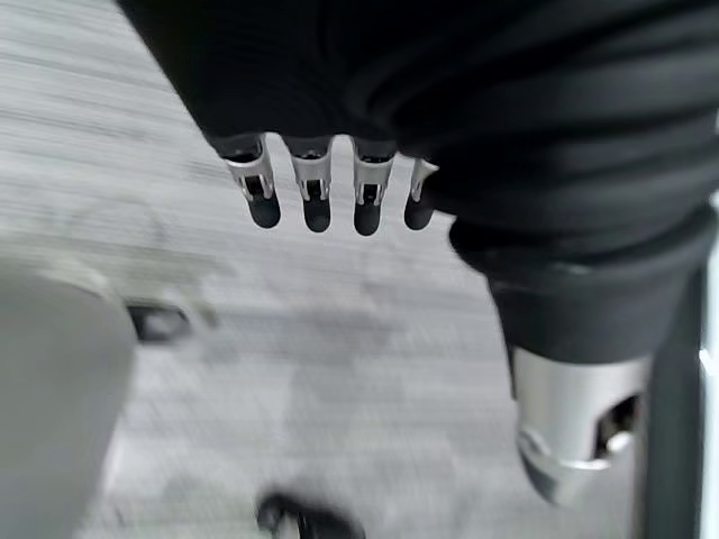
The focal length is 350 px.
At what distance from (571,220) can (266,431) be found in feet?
1.960

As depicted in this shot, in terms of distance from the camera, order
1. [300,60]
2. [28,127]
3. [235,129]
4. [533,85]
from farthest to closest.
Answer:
[28,127]
[235,129]
[300,60]
[533,85]

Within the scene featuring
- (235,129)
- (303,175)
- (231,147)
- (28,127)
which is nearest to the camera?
(235,129)

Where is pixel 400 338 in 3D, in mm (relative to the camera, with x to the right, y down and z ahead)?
(60, 88, 634)

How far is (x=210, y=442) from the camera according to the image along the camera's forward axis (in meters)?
0.544

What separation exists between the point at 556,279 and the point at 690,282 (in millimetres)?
895

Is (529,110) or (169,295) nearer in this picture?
(529,110)

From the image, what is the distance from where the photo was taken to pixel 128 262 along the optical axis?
1.752 ft

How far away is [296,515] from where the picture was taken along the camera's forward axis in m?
0.564

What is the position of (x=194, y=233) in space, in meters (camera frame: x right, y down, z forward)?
(-0.274, -0.090, 0.560)

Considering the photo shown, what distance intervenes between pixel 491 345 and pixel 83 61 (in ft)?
2.756

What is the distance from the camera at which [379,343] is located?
2.043 feet

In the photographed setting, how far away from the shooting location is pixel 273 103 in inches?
3.30

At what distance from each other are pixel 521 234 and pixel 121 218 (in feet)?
2.069

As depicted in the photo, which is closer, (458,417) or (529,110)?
(529,110)

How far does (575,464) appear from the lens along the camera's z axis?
0.103 m

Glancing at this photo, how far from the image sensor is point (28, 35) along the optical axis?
0.533 metres

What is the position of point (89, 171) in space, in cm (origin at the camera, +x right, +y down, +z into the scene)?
(-42.1, -18.0, 53.4)

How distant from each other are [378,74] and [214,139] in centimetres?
7.4

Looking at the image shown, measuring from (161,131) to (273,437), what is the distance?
522 millimetres

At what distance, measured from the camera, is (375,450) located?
2.000 feet

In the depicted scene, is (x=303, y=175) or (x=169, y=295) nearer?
(x=303, y=175)

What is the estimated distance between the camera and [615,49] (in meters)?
0.040
